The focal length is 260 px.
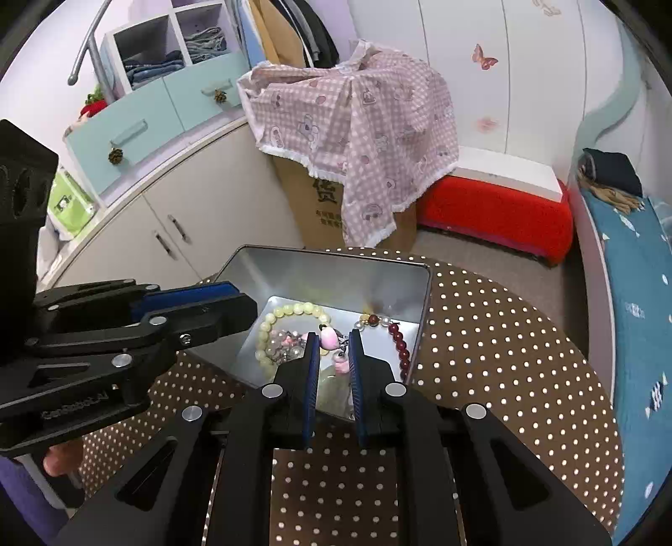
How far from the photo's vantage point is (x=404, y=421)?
0.063 m

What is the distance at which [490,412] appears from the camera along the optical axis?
0.200 feet

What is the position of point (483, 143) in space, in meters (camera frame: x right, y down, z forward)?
(0.778, -0.698, 1.025)

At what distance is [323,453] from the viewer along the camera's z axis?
14.3cm

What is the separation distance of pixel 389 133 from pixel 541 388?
74.8cm

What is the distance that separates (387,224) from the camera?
769 millimetres

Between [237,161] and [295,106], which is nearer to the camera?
[295,106]

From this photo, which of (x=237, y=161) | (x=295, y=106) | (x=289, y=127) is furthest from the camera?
(x=237, y=161)

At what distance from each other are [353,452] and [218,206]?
34.24 inches

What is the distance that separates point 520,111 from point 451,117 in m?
0.380

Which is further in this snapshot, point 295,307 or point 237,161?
point 237,161

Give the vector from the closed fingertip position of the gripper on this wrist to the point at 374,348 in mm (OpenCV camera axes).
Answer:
(31, 14, 56)

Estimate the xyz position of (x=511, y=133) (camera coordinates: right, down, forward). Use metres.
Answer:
(0.886, -0.719, 0.888)

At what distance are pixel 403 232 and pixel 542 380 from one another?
1032 mm

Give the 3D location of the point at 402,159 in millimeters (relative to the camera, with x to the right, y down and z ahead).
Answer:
(235, -394, 764)

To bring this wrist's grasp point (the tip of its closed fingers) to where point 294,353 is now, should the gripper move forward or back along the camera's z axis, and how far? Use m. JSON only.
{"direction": "forward", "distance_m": 0.064}

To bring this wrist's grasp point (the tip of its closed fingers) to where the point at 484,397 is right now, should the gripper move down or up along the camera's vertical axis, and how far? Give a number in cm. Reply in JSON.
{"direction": "down", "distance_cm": 4.2}

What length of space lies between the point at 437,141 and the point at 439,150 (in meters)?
0.043

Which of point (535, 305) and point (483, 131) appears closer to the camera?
point (535, 305)

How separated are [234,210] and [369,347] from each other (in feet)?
2.787

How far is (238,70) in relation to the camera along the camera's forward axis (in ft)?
2.380

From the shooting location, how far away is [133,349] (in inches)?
2.50

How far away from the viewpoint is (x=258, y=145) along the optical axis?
0.790 m

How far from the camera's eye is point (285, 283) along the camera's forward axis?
0.695ft

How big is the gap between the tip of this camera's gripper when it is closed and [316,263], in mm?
67

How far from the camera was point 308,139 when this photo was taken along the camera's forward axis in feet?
2.346

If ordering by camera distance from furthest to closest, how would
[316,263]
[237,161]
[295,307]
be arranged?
1. [237,161]
2. [295,307]
3. [316,263]
